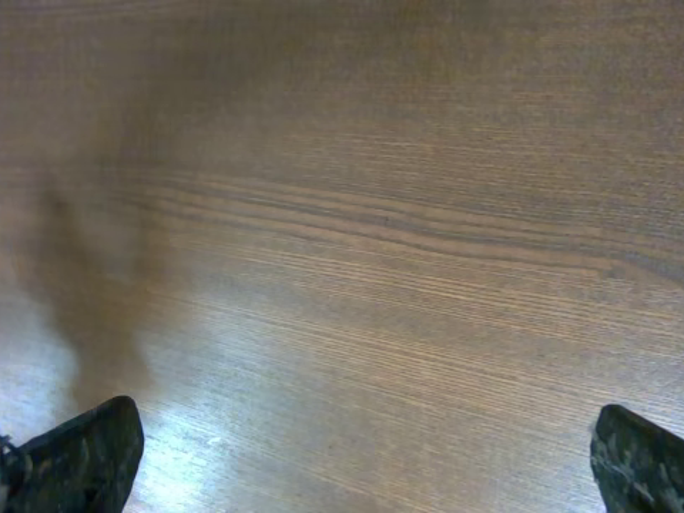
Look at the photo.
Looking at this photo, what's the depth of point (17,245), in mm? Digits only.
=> 479
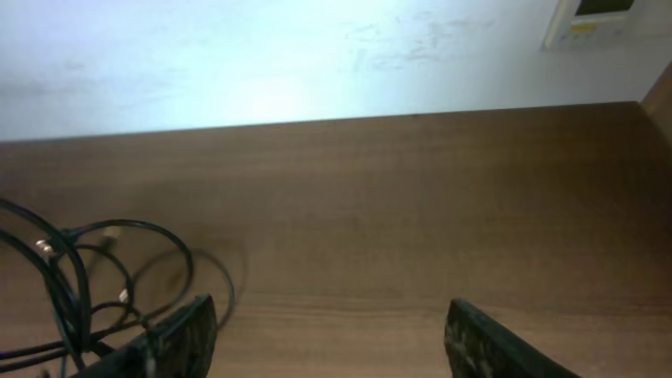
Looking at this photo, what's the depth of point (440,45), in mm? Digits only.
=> 600
